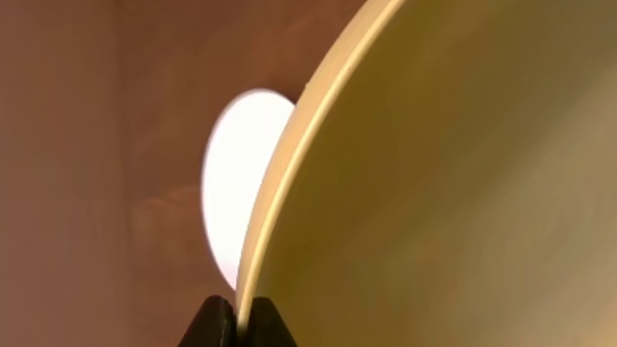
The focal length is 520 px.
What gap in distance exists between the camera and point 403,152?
0.109 meters

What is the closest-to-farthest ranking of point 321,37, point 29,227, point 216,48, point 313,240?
point 313,240 < point 321,37 < point 216,48 < point 29,227

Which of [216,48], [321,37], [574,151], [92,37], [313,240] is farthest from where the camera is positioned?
[92,37]

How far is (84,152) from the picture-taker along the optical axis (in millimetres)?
698

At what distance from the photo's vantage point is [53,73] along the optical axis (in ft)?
2.230

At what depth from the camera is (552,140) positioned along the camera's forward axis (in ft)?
0.415

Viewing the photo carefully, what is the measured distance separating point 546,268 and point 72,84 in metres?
0.702

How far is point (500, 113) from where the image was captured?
0.117m

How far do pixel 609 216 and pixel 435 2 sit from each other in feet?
0.266

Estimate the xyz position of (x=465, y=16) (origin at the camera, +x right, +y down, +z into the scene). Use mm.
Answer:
(29, -30, 101)

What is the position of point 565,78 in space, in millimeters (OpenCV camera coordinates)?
(56, -21, 121)

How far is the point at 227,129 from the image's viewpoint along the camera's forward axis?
49.5 centimetres

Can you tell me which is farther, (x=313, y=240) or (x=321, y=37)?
(x=321, y=37)

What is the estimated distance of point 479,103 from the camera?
0.113 m

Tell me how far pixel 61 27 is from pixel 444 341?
2.398ft

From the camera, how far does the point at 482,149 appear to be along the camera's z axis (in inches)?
4.67

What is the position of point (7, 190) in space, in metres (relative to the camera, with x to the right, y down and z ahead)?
(-0.390, 0.024, 0.622)

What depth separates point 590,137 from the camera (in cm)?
13.1

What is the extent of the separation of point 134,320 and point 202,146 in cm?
30.5

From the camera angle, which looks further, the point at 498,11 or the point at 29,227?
the point at 29,227

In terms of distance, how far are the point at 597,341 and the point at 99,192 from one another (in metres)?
0.667

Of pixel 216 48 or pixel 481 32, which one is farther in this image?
pixel 216 48

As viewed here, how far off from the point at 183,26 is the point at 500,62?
0.555m
